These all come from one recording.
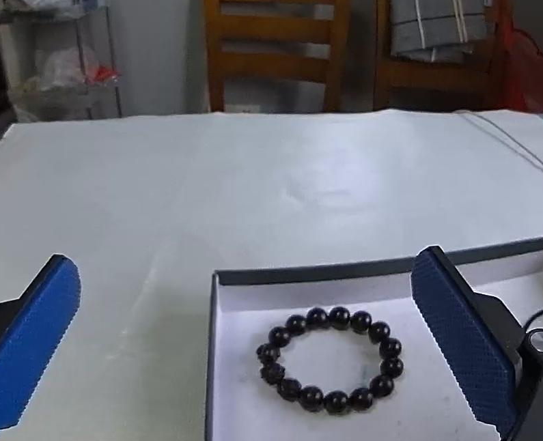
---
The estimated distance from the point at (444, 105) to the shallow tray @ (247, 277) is 110.5 cm.
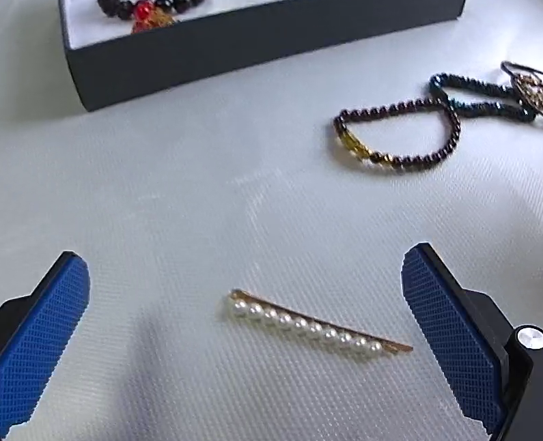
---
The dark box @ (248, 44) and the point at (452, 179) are 13.4 cm apart.
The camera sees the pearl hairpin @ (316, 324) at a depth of 14.8 cm.
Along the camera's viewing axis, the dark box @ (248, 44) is 22.3 cm out.
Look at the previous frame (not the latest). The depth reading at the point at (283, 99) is 124.2 cm.
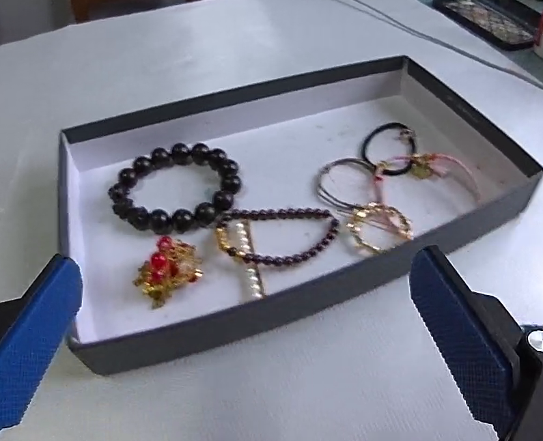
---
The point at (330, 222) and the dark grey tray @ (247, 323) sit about 9.3 cm from each other.
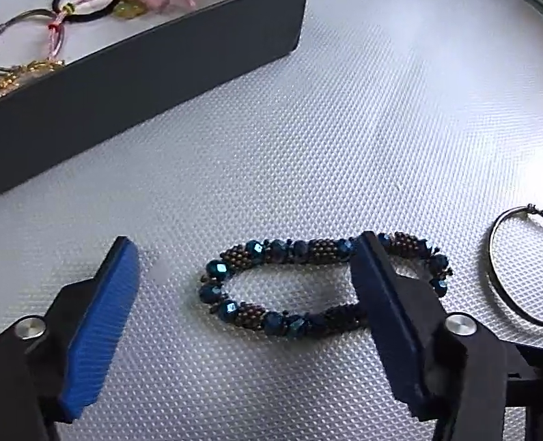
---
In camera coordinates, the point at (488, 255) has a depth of 13.8 cm.
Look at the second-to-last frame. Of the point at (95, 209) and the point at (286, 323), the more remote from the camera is the point at (95, 209).
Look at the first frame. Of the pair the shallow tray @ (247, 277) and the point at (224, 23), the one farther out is the point at (224, 23).
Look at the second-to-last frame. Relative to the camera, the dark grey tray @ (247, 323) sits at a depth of 20.2 cm.
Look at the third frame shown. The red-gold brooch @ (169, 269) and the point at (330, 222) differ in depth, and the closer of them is the red-gold brooch @ (169, 269).
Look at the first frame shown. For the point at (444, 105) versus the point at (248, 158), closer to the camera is the point at (248, 158).
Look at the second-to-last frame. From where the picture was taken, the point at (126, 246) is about 25.2 cm away.
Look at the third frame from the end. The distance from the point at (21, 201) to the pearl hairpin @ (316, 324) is 14.3 cm.
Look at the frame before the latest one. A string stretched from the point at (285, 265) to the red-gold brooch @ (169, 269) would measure 6.6 cm.
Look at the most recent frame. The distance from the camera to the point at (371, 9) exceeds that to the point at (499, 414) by 14.3 cm.
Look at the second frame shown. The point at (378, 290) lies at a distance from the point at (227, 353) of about 6.1 cm.
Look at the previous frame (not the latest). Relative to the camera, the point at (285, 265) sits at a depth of 24.4 cm.
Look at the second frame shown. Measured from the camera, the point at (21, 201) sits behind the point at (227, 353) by 3.1 cm.
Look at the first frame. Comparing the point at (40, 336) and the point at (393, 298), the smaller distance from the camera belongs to the point at (40, 336).
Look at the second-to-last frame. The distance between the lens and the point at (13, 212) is 26.9 cm.
